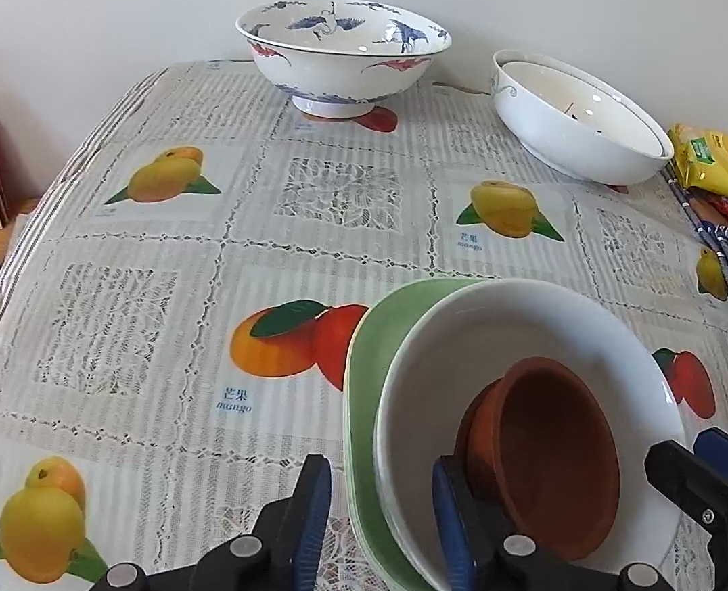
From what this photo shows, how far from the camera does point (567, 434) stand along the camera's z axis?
13.3cm

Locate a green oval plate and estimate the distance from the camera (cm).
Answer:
(360,380), 14.8 cm

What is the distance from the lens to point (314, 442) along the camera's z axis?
0.583ft

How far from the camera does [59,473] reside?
147mm

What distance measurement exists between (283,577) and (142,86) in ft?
1.554

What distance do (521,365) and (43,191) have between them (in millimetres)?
706

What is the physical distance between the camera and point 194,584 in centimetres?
5.7

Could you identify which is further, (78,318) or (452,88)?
(452,88)

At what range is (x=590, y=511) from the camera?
0.382 feet

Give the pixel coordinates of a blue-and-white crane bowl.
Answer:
[340, 55]

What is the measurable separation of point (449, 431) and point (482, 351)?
0.107ft

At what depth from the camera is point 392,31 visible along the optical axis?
1.179 ft

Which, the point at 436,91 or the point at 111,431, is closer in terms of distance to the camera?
the point at 111,431

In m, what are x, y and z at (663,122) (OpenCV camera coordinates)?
(0.406, -0.264, 0.434)

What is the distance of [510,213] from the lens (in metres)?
0.286

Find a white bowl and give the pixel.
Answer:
[523,312]

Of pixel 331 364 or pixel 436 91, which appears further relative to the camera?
pixel 436 91

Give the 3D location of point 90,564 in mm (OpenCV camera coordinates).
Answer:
(-125, 111, 125)

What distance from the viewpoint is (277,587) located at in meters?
0.063

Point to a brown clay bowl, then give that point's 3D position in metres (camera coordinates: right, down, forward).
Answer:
[550,454], at (0.067, 0.055, 0.130)

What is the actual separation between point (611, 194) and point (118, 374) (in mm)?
420
